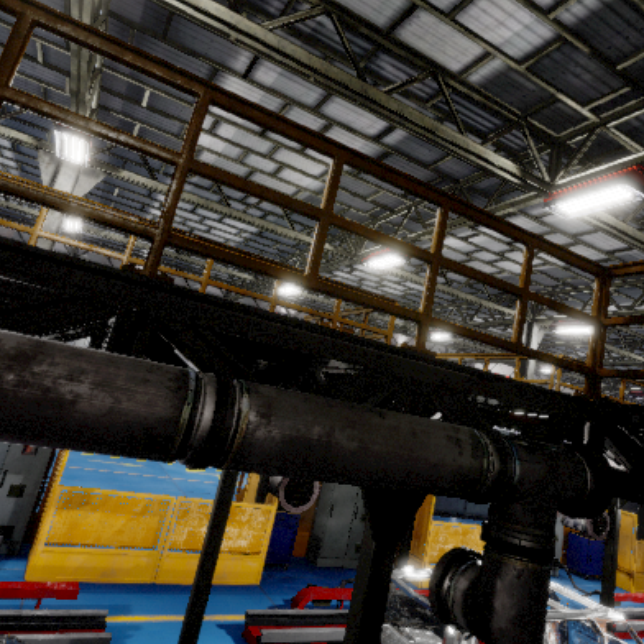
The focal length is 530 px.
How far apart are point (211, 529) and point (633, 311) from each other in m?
13.6

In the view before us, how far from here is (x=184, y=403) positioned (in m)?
2.80

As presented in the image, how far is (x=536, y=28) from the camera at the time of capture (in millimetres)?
6663

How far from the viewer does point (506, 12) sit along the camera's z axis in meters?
6.54

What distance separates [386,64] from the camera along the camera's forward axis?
827 centimetres

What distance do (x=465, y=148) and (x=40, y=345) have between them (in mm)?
7062

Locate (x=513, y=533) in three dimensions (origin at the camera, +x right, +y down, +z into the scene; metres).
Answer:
(1.40, 1.51, 3.76)

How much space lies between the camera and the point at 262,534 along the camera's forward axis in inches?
442

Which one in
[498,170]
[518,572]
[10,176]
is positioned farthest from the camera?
[498,170]

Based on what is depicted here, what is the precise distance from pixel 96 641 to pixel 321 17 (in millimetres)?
8933

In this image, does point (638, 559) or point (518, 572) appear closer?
point (518, 572)

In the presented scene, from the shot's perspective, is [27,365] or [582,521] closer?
[27,365]

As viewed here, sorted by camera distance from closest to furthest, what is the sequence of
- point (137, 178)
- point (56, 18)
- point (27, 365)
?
point (27, 365) < point (56, 18) < point (137, 178)

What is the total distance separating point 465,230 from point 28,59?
1087 centimetres

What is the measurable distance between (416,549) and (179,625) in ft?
20.5

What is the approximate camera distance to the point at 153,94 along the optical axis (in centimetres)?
1122

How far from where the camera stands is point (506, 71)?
7649 millimetres

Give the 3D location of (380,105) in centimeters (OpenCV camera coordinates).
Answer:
(89, -319, 745)

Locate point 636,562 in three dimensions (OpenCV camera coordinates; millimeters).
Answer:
(9848, 7455, 15817)

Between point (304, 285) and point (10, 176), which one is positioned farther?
point (10, 176)

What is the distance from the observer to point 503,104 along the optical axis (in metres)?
8.43

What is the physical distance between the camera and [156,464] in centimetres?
2341

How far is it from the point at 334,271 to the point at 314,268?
19.0 m
